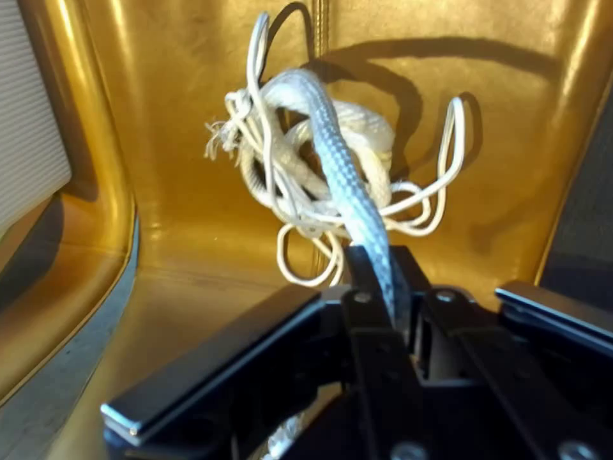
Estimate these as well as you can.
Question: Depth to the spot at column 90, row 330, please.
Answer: About 20.1 inches

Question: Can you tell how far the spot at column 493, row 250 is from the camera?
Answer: About 17.7 inches

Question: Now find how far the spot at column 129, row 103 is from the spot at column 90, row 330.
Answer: About 9.8 inches

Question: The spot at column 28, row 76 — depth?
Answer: About 18.2 inches

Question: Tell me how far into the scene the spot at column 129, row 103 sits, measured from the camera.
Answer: About 18.7 inches

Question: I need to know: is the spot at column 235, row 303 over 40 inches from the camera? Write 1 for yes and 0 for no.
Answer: 0

